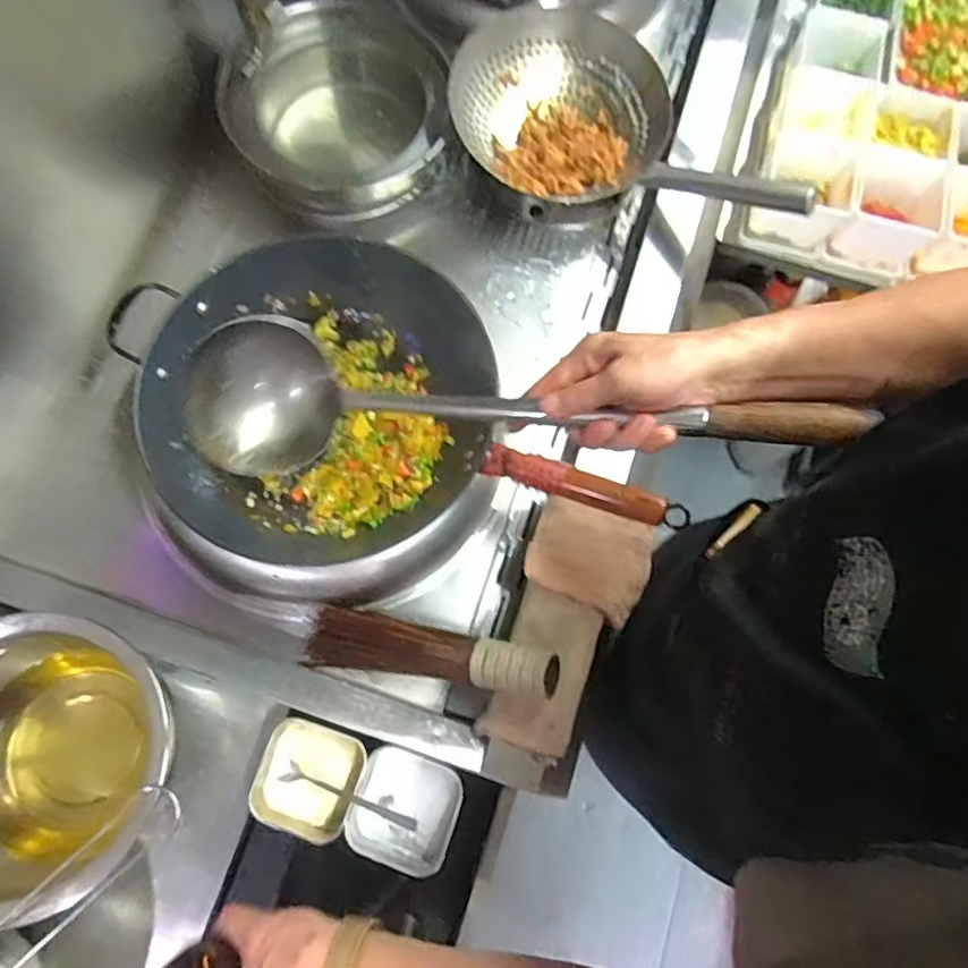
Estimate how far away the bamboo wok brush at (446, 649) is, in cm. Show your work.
Edge pixels: (309, 634), (559, 670)
Real size across the line of sight ≈ 26.9 cm
Size in the image = √((559 − 309)² + (670 − 634)²) = 253 px
Focal length ≈ 650 px
Distance from the camera = focal length × real size ÷ size in the image = 650 × 26.9 ÷ 253 = 69.1 cm
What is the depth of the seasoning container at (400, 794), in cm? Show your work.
Edge pixels: (423, 756), (380, 864)
Real size across the line of sight ≈ 12.6 cm
Size in the image = √((423 − 380)² + (864 − 756)²) = 116 px
Distance from the camera = focal length × real size ÷ size in the image = 650 × 12.6 ÷ 116 = 70.6 cm
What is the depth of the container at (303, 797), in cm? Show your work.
Edge pixels: (328, 727), (289, 834)
Real size across the line of sight ≈ 12.3 cm
Size in the image = √((328 − 289)² + (834 − 727)²) = 114 px
Distance from the camera = focal length × real size ÷ size in the image = 650 × 12.3 ÷ 114 = 70.1 cm
